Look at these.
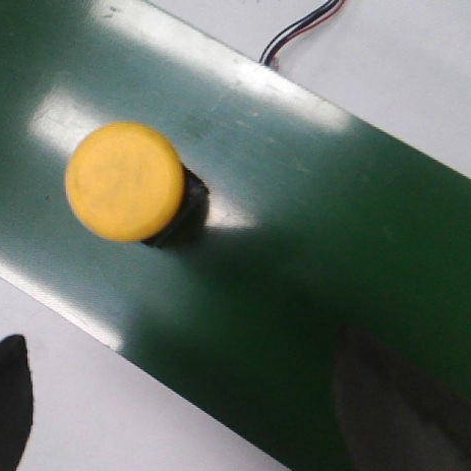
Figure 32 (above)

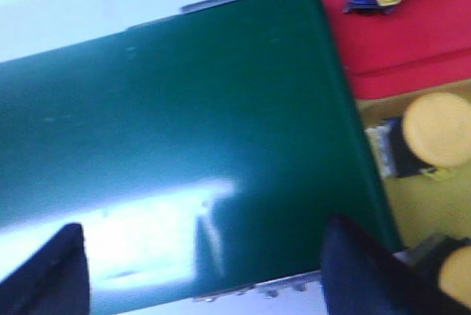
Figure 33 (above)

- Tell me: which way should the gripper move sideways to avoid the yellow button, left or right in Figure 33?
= left
